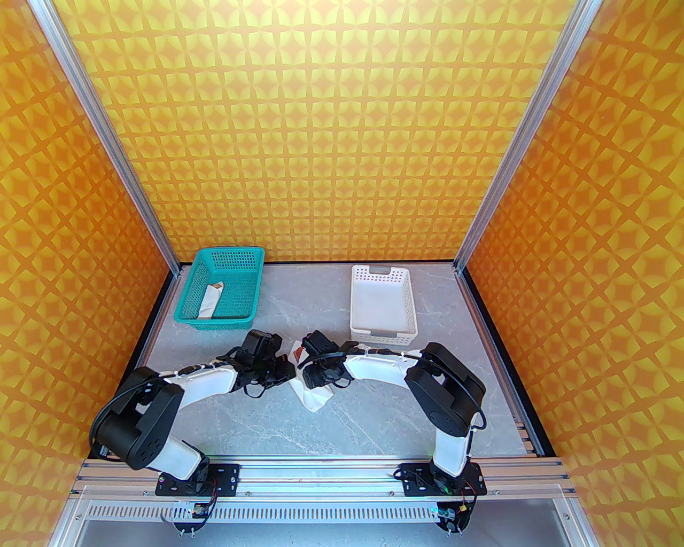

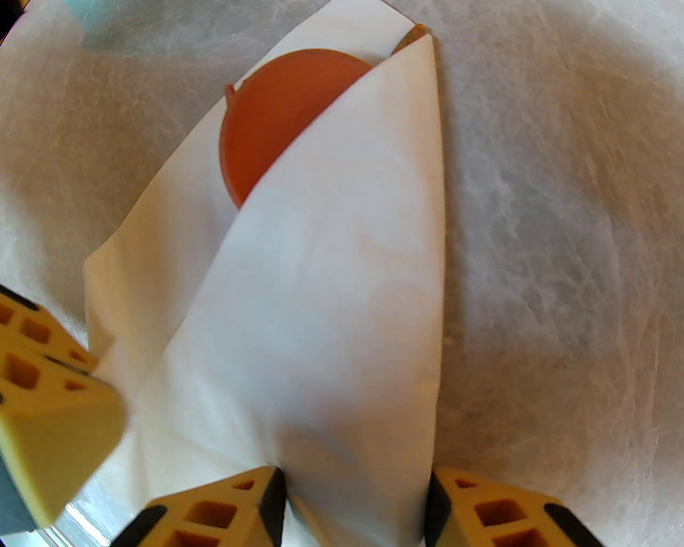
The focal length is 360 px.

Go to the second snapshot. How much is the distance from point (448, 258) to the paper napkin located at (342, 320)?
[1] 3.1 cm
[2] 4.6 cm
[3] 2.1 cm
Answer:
1
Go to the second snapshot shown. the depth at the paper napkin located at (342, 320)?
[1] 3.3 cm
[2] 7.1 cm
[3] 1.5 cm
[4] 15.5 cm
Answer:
2
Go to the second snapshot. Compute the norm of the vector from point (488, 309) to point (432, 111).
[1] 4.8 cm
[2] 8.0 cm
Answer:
1
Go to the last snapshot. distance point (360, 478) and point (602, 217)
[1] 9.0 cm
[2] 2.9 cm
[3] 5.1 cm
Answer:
1
